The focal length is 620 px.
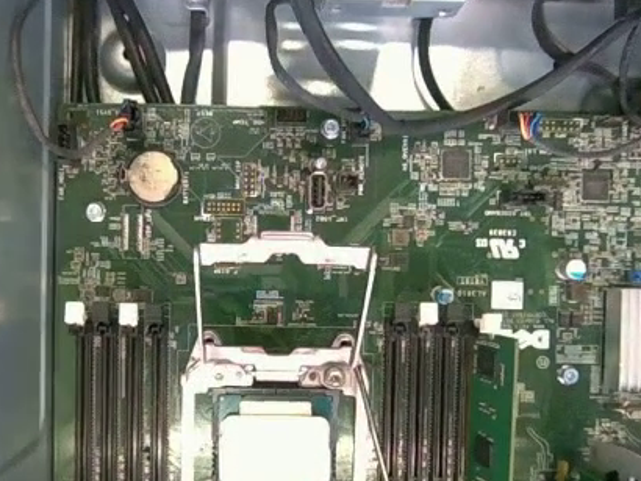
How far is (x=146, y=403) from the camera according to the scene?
9.54 inches

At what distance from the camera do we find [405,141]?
0.26m

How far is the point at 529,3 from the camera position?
0.28 metres

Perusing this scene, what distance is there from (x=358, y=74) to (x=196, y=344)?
0.437ft

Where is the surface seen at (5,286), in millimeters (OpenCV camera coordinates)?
(-106, 15, 199)

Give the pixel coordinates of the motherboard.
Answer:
(469, 210)

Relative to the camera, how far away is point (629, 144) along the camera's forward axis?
0.868ft

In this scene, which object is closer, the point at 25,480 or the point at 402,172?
the point at 25,480

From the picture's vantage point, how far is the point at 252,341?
0.818ft

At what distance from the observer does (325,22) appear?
10.71 inches

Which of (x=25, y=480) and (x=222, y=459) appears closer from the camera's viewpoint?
(x=25, y=480)

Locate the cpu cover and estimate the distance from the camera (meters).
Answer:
(233, 253), 0.248 meters

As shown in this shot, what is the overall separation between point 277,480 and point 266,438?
0.057 feet

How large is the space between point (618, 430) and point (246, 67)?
218 millimetres

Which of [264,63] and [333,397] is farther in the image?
[264,63]

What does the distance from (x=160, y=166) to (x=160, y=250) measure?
0.111ft

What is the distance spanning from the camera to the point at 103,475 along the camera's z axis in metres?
0.24

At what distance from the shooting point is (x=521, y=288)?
0.26 metres

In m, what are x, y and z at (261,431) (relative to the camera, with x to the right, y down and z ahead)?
(-0.023, 0.076, 0.240)
